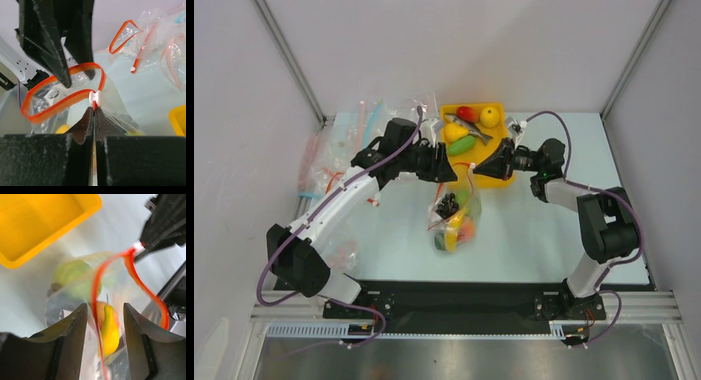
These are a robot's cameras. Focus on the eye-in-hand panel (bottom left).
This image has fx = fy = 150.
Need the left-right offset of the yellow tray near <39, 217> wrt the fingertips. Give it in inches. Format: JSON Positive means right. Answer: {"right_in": -5.6}
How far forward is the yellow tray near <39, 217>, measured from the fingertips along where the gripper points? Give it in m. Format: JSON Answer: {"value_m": 0.247}
